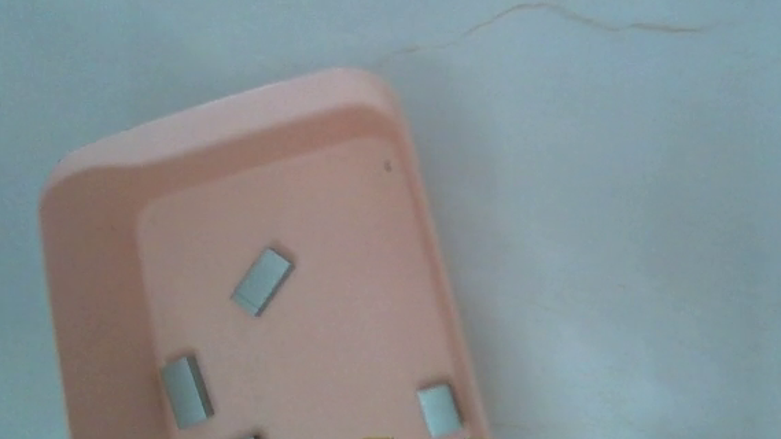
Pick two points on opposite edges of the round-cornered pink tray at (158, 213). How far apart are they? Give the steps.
Actual size ≈ 13.2 cm
Edge pixels: (61, 367), (443, 266)
Size in pixels = √((443 − 61)² + (367 − 266)²) = 395 px
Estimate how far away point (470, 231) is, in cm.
20.9
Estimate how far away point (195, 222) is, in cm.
22.1
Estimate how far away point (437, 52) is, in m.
0.220
